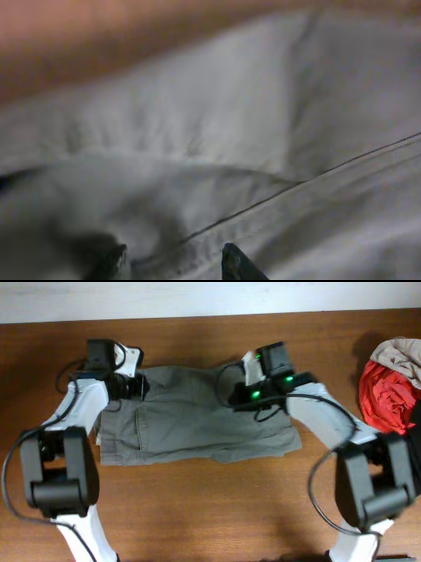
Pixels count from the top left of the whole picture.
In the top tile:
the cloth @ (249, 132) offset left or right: Right 3.8 centimetres.
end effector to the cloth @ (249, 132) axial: 7.0 centimetres.
